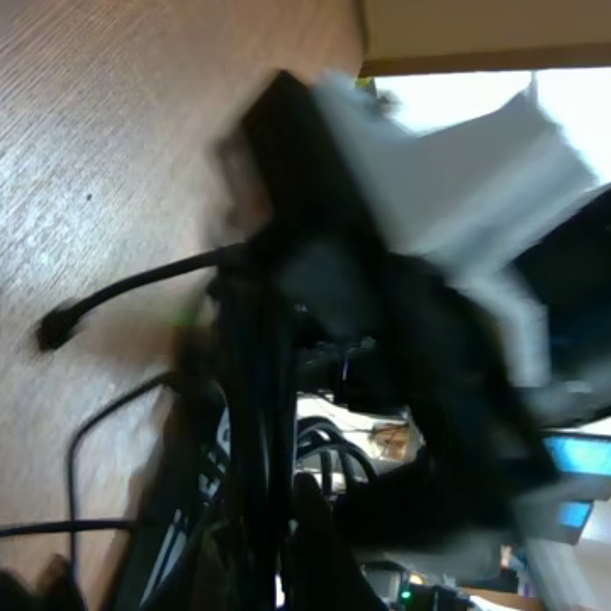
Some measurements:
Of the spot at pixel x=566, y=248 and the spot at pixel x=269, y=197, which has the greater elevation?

The spot at pixel x=566, y=248

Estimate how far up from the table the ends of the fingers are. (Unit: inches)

7.0 inches

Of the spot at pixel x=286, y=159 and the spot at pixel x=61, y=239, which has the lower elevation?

The spot at pixel x=61, y=239

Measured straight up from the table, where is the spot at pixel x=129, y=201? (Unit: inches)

0.0 inches

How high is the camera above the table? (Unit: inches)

8.4 inches

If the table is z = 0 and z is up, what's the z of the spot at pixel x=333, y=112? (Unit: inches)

7.0 inches

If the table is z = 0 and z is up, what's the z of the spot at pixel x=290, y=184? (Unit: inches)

6.8 inches

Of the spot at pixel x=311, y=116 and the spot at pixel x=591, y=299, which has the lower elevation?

The spot at pixel x=311, y=116

